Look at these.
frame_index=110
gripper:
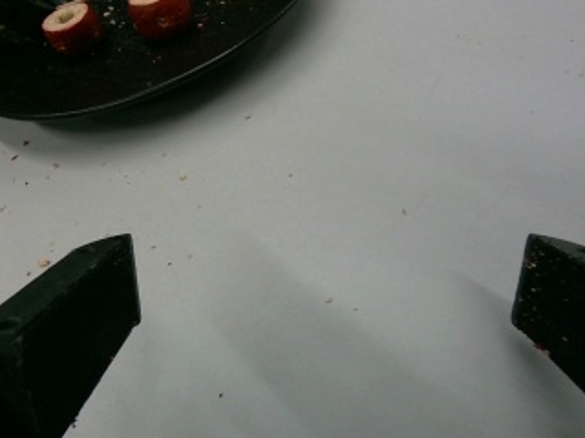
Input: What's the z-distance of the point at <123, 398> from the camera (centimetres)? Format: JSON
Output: {"estimate_cm": 11.4}
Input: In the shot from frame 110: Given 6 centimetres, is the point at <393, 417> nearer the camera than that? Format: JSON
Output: {"estimate": false}
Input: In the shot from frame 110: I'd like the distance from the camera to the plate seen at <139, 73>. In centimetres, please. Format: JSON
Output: {"estimate_cm": 18.5}
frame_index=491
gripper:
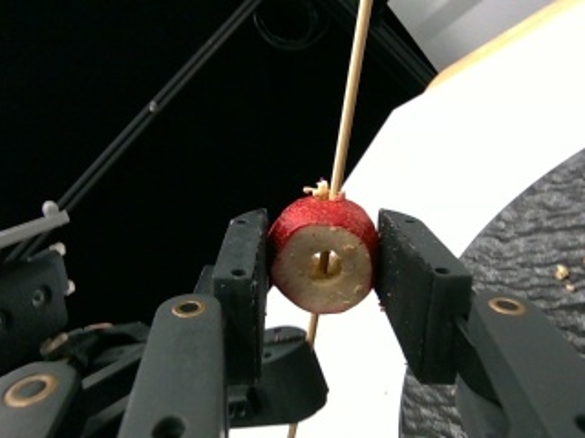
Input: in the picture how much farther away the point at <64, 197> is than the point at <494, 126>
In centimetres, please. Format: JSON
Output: {"estimate_cm": 77.1}
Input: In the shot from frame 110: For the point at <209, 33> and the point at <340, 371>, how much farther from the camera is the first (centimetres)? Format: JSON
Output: {"estimate_cm": 9.2}
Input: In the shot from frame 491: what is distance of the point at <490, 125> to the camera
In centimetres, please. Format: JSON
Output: {"estimate_cm": 31.7}
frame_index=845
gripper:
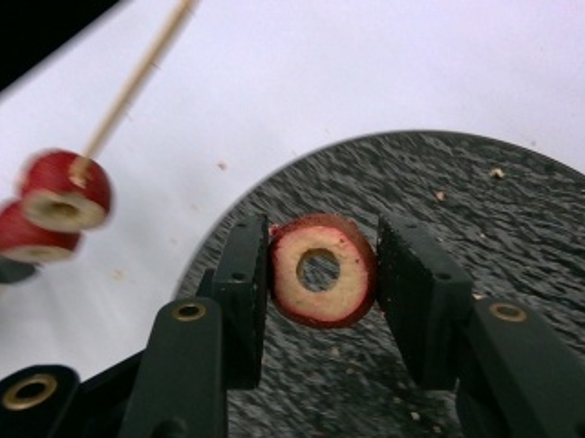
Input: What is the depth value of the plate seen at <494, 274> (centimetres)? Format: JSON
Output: {"estimate_cm": 16.3}
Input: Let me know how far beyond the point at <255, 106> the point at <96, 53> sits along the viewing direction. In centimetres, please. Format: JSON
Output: {"estimate_cm": 10.1}
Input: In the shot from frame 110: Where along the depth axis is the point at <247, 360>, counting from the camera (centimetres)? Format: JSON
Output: {"estimate_cm": 11.2}
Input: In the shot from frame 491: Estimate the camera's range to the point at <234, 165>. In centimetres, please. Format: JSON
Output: {"estimate_cm": 132.2}
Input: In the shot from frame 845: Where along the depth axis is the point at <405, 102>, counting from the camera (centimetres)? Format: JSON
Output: {"estimate_cm": 23.0}
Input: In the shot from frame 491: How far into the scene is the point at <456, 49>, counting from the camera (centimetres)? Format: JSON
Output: {"estimate_cm": 162.4}
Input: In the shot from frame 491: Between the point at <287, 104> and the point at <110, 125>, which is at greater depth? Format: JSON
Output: {"estimate": "point at <287, 104>"}
